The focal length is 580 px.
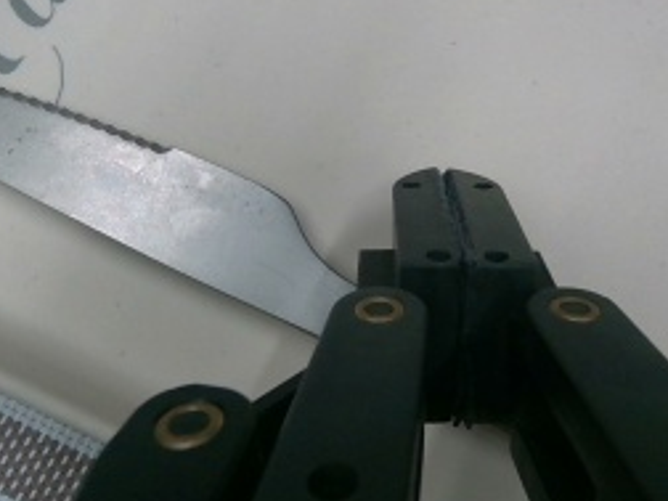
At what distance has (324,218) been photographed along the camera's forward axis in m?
0.112

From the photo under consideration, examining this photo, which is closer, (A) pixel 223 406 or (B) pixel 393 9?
(A) pixel 223 406

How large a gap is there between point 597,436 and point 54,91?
0.375 feet

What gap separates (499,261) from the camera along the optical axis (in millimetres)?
81

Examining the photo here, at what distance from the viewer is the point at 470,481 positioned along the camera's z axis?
102 mm

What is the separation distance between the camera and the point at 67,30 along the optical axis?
0.121 meters

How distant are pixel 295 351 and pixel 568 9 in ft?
0.304

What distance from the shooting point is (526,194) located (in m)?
0.112

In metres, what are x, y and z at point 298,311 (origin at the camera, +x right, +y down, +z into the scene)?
(-0.006, 0.011, 0.108)

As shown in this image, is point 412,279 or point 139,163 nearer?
point 412,279

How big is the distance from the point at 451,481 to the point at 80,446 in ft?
0.219

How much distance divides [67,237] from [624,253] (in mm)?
107

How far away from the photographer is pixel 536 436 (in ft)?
0.240

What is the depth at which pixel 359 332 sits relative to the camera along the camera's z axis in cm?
7.1

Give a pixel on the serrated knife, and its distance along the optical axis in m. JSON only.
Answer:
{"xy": [110, 184], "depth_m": 0.115}

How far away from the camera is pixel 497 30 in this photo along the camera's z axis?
0.119 metres

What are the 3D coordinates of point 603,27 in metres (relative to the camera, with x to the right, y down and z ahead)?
(0.059, -0.049, 0.118)
